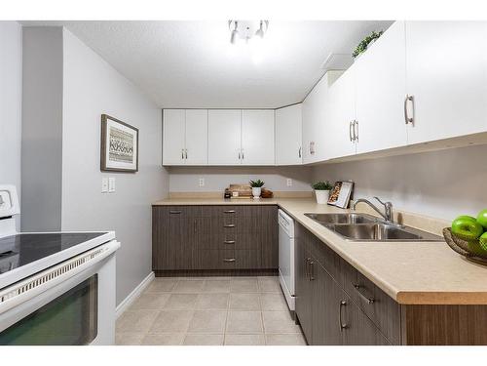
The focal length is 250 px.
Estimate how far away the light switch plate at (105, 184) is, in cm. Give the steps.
Opposite edges: (105, 177), (105, 193)
Real size ~ 12.4 cm
Size in the image = 193 - 177 = 16 px
Depth = focal length * real size / size in the image = 250 * 12.4 / 16 = 193.8 cm
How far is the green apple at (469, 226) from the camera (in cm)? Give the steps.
Opposite edges: (450, 228), (483, 228)
Real size ~ 10.4 cm
Size in the image = 483 - 450 = 33 px
Depth = focal length * real size / size in the image = 250 * 10.4 / 33 = 78.8 cm
